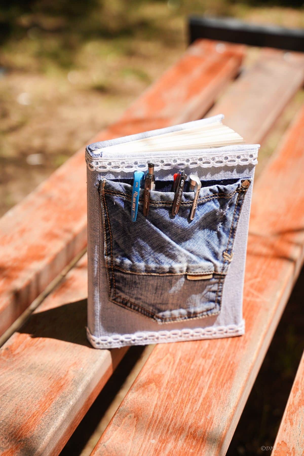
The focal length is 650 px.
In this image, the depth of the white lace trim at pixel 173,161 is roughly 66 centimeters.
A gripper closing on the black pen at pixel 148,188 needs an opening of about 1 centimeter.
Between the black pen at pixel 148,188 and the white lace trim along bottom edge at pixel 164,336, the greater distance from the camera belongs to the white lace trim along bottom edge.
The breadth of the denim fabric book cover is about 17 centimeters.
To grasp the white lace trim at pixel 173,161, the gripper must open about 1 centimeter.
